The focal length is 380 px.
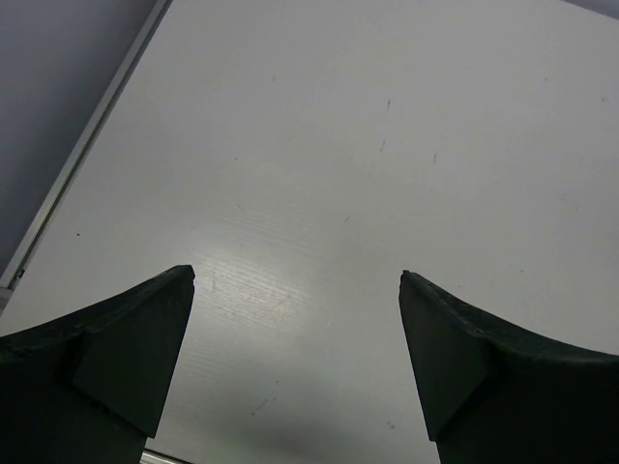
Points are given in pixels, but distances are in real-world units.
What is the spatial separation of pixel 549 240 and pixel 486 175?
0.336 feet

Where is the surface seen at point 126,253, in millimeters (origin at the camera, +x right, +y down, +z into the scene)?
(-185, 18, 382)

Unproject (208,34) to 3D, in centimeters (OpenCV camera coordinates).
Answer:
(-12.3, -24.5, 45.8)

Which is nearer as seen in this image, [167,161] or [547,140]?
[167,161]

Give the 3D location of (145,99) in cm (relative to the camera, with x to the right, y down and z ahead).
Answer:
(-18.6, -15.5, 42.7)

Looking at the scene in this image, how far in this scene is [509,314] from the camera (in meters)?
0.405

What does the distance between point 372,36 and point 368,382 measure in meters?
0.414

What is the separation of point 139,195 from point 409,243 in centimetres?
29.3

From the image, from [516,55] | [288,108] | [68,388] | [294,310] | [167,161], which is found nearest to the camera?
[68,388]

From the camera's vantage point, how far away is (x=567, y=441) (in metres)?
0.056

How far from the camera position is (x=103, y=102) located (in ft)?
1.408

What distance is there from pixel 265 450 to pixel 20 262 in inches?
12.00

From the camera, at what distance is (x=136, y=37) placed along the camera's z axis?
45.9cm

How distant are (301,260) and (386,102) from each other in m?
0.221

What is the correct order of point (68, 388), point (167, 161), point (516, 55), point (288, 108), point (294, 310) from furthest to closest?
point (516, 55), point (288, 108), point (167, 161), point (294, 310), point (68, 388)

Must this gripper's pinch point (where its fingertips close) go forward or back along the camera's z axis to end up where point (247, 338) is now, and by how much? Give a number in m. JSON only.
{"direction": "forward", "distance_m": 0.223}

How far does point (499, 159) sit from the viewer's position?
0.454m

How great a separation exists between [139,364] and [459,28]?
22.05 inches

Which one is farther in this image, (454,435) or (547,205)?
(547,205)

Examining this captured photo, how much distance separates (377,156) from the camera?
438 mm

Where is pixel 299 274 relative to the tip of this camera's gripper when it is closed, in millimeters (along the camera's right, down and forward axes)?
(-4, 23, 244)

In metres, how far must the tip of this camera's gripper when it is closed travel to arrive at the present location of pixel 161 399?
0.062

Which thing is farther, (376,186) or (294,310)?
(376,186)

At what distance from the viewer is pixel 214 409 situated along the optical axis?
1.161 ft

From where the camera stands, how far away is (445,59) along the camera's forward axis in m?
0.484

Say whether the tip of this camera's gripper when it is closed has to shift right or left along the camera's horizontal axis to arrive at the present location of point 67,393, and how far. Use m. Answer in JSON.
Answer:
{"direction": "left", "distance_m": 0.042}

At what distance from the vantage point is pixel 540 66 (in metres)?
0.497
